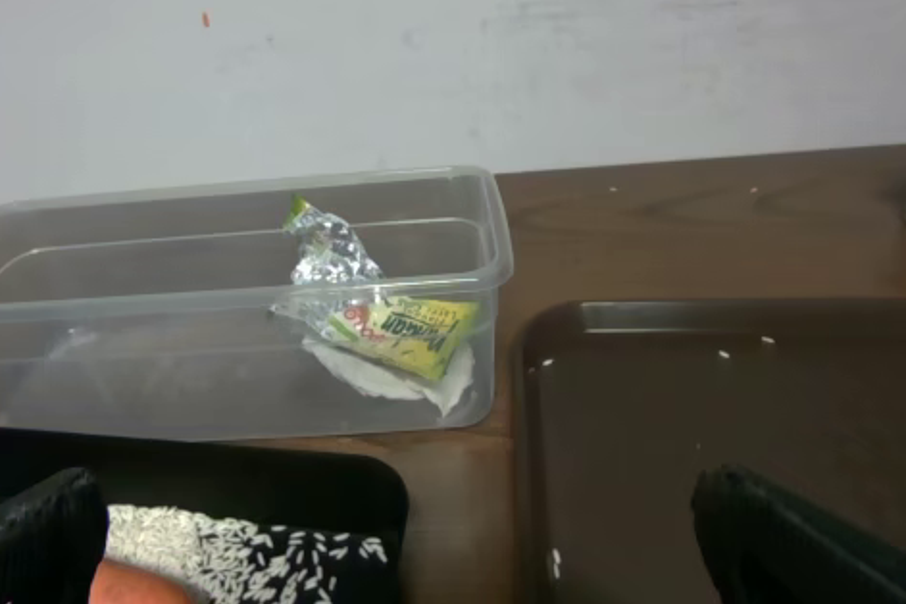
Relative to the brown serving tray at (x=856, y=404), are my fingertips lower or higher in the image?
lower
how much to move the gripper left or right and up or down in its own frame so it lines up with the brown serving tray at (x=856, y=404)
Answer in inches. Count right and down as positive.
(+9.1, +4.9)
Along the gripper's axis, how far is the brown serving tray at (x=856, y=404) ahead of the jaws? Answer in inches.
7.2
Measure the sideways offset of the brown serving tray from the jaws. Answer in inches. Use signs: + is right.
+9.1
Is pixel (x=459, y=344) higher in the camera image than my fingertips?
yes
